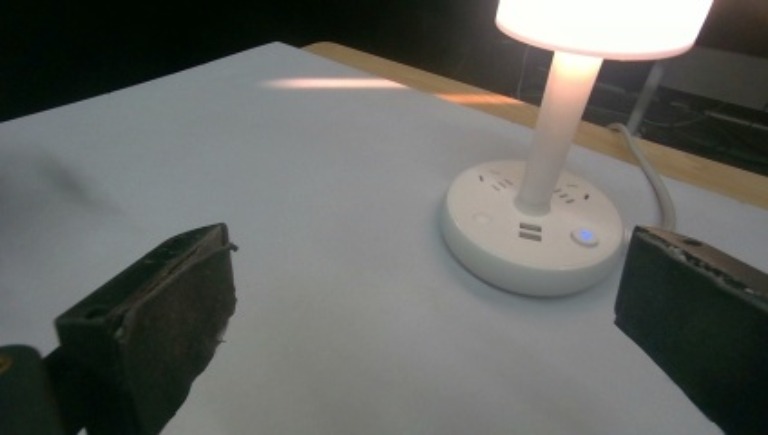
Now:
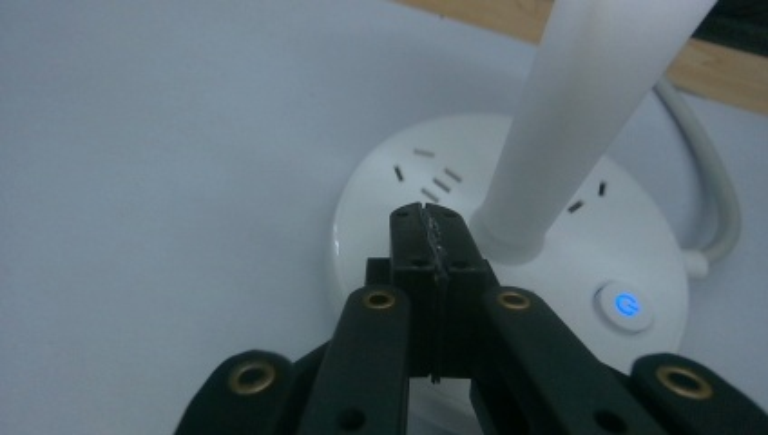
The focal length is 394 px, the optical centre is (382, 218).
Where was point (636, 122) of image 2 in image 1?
[628, 186]
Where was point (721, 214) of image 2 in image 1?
[665, 228]
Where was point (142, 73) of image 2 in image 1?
[342, 131]
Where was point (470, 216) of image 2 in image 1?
[513, 197]
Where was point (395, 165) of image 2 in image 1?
[480, 175]
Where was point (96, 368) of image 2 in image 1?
[325, 243]
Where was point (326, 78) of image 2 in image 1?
[442, 145]
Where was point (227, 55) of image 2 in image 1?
[387, 128]
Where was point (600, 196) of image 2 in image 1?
[585, 199]
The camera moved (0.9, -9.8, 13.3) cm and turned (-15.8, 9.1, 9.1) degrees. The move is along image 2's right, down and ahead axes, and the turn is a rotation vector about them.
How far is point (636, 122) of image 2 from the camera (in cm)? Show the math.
Match in image 1: (628, 186)
Lens distortion: small
Corrected for the turn = (628, 186) rotated by (15.8, -9.1, -9.1) degrees = (546, 44)
Shift in x = 546 − 636 = -90 px
Pixels from centre = 546 − 382 = 164 px
Depth = (focal length × move right − pixels from centre × move ahead) / shift = (394 × 0.9 − 164 × 13.3) / (-90) = (354.6 − 2181.2) / (-90) = -1826.6 / (-90) = 20.3 cm
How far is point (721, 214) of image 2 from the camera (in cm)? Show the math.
Match in image 1: (665, 228)
Lens distortion: small
Corrected for the turn = (665, 228) rotated by (15.8, -9.1, -9.1) degrees = (579, 83)
Shift in x = 579 − 721 = -142 px
Pixels from centre = 579 − 382 = 197 px
Depth = (focal length × move right − pixels from centre × move ahead) / shift = (394 × 0.9 − 197 × 13.3) / (-142) = (354.6 − 2620.1) / (-142) = -2265.5 / (-142) = 16.0 cm
